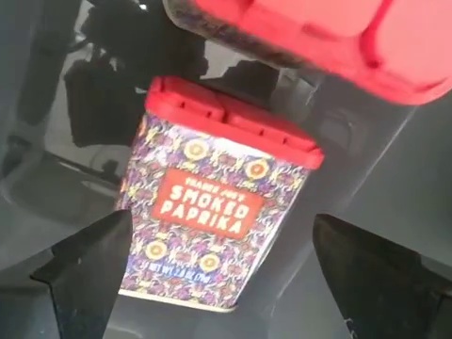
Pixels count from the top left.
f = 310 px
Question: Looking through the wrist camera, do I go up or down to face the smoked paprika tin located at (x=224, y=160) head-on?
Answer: Camera frame says up.

